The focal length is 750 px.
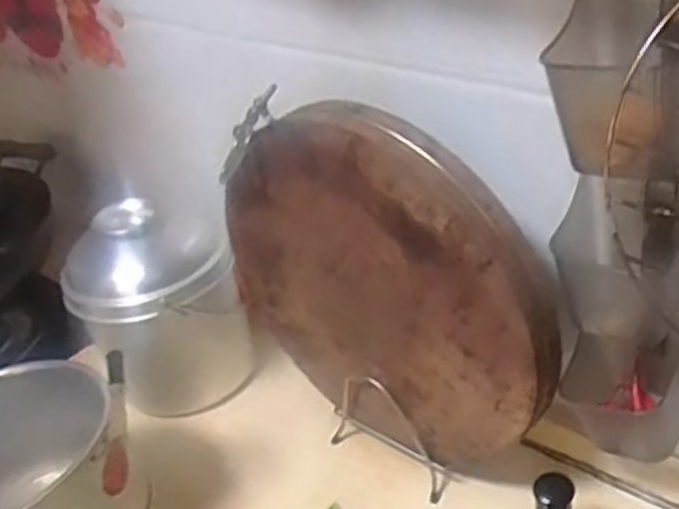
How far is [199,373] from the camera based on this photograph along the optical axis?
3.156ft

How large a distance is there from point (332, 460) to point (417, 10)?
497 mm

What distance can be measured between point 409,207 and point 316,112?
133 millimetres

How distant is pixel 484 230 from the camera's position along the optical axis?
22.30 inches

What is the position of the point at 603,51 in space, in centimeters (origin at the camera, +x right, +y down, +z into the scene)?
(19.3, -14.8, 54.1)

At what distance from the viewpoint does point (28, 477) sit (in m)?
0.882

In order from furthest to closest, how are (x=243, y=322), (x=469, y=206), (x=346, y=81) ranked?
1. (x=243, y=322)
2. (x=346, y=81)
3. (x=469, y=206)

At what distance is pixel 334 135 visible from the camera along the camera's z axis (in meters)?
0.633

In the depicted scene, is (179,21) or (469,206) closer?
(469,206)

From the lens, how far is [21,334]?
4.138ft

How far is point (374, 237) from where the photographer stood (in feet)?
2.169

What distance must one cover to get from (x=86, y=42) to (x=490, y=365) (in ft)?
2.620

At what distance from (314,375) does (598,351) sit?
0.345 metres

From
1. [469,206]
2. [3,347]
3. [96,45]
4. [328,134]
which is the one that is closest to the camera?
[469,206]

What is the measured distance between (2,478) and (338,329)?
418mm

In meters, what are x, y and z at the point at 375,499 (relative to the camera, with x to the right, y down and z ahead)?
(0.040, 0.273, 0.810)

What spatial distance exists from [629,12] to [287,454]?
23.84 inches

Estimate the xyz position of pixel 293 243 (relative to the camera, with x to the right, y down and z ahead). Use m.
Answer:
(-0.043, -0.009, 0.758)

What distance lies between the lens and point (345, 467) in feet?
2.816

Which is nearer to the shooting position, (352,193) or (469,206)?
(469,206)

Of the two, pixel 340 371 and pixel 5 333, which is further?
pixel 5 333

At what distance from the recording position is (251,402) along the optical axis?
98.0cm

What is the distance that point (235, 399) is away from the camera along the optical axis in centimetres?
99.7
